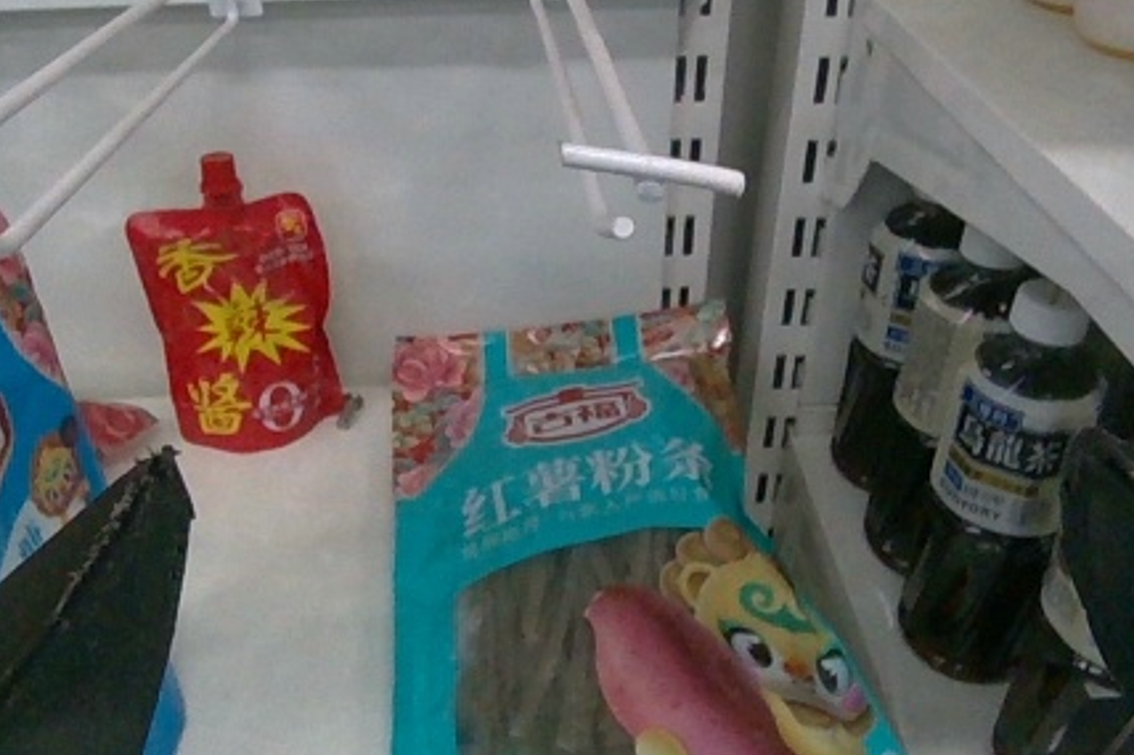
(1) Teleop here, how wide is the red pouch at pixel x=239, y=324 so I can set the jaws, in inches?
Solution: That'd be about 3.7 inches.
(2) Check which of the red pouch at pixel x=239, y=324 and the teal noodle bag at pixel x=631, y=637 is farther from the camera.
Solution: The red pouch, I'd say.
